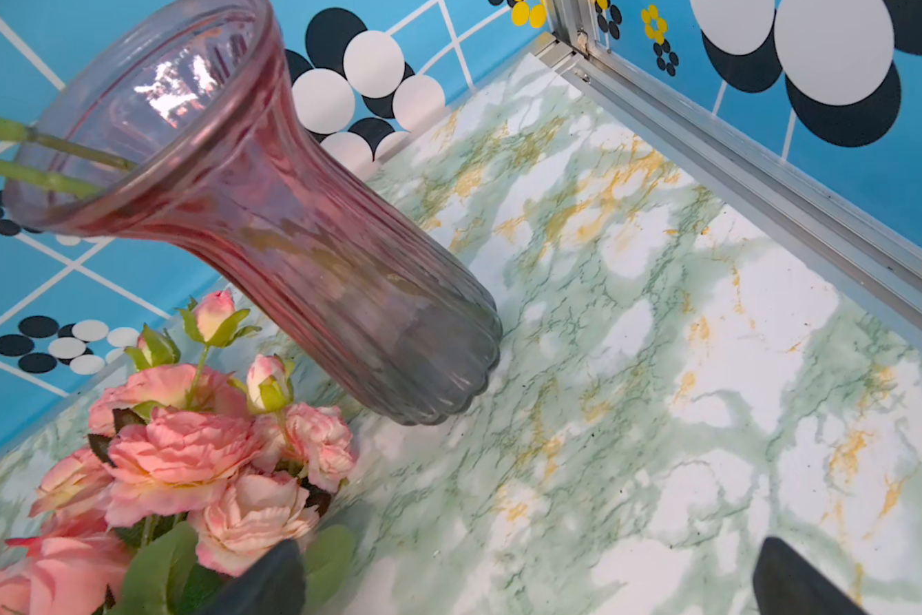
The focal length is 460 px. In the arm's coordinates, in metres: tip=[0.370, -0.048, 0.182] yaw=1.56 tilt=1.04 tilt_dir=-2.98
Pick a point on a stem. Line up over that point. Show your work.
Stem: at (80, 185)
Spot straight below the gripper: (613, 589)
Offset right in the image: about -0.123 m
Offset up in the image: about 0.092 m
Image right, in the arm's axes = (cos(yaw), sin(yaw)) = (cos(1.56), sin(1.56)) = (0.011, 1.000)
Image up, in the arm's axes = (-sin(yaw), cos(yaw)) = (-1.000, 0.011)
Move = offset right * image right + offset up * image up = -0.123 * (0.011, 1.000) + 0.092 * (-1.000, 0.011) = (-0.093, -0.122) m
Goal = tip + move = (0.370, -0.048) + (-0.093, -0.122) = (0.277, -0.170) m
Length of the move = sqrt((-0.093)^2 + (-0.122)^2) = 0.153 m
Lined up before the move (within 0.02 m)? 0.153 >= 0.02, so no
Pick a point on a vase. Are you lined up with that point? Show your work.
Vase: at (236, 188)
Spot straight below the gripper: (613, 589)
Offset right in the image: about -0.087 m
Offset up in the image: about 0.099 m
Image right, in the arm's axes = (cos(yaw), sin(yaw)) = (cos(1.56), sin(1.56)) = (0.011, 1.000)
Image up, in the arm's axes = (-sin(yaw), cos(yaw)) = (-1.000, 0.011)
Move = offset right * image right + offset up * image up = -0.087 * (0.011, 1.000) + 0.099 * (-1.000, 0.011) = (-0.100, -0.086) m
Goal = tip + move = (0.370, -0.048) + (-0.100, -0.086) = (0.270, -0.134) m
Length of the move = sqrt((-0.100)^2 + (-0.086)^2) = 0.132 m
Lined up (within 0.02 m)? 0.132 >= 0.02, so no
